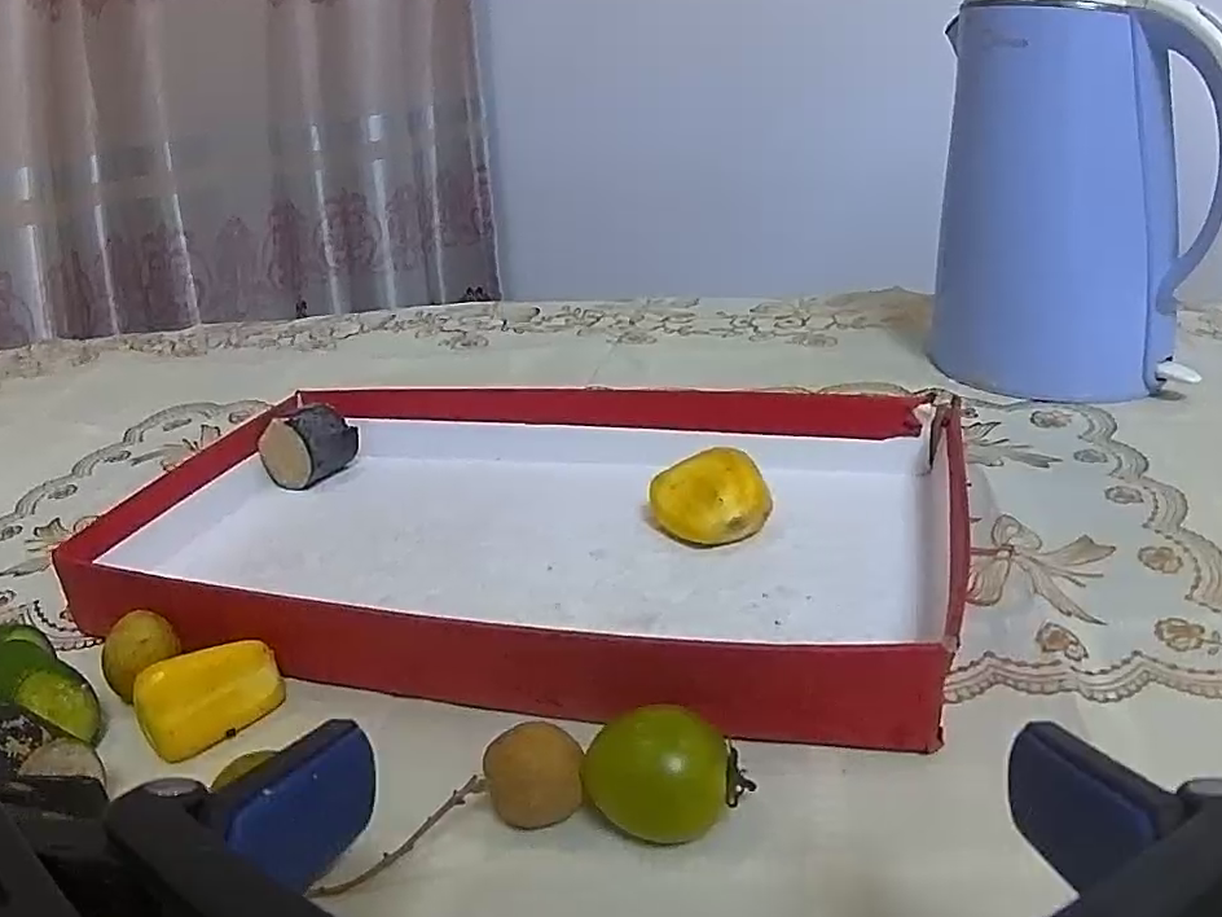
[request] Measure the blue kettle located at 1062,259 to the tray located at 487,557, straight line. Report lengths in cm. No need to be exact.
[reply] 34 centimetres
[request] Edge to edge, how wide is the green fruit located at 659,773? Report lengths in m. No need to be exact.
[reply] Somewhere near 0.03 metres.
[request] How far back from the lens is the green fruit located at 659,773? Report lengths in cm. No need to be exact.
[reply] 21 centimetres or so.
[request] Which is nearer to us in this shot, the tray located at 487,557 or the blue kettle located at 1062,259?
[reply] The tray is nearer.
